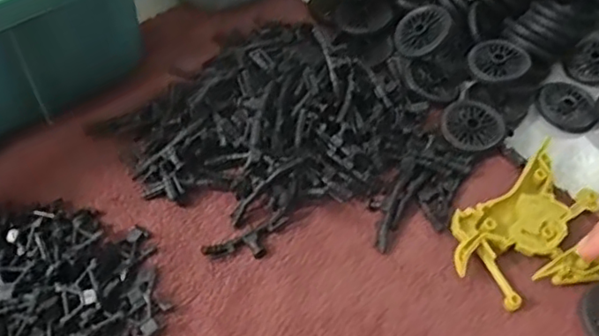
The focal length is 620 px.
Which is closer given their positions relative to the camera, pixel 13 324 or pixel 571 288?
pixel 13 324

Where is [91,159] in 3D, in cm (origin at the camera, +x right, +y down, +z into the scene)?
(-11.3, -0.5, 33.8)

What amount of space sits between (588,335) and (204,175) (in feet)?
0.685

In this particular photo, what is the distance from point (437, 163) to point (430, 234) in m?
0.042

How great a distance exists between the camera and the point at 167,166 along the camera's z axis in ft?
1.071

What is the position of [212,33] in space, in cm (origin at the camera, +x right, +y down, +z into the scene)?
(-5.7, -8.9, 40.5)

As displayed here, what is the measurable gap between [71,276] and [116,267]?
22mm

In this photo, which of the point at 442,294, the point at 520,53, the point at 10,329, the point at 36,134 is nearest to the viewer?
the point at 10,329

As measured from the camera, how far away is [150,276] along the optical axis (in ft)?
0.974

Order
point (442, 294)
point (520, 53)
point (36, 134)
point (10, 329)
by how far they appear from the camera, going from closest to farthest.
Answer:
point (10, 329), point (442, 294), point (36, 134), point (520, 53)

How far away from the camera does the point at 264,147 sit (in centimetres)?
32.6

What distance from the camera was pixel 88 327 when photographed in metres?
0.278

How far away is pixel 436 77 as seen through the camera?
1.280ft

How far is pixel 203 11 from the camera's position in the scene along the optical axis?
0.419 m

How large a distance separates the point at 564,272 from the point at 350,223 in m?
0.109

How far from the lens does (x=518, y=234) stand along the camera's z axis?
0.318 meters

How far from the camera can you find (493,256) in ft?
1.016

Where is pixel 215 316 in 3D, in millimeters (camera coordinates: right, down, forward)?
(-40, 70, 293)

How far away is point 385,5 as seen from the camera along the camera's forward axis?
0.406 metres

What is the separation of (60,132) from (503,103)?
0.262m

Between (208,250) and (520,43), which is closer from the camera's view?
(208,250)

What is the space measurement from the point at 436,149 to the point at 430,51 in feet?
0.245

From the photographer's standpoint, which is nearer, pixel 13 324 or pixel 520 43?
pixel 13 324
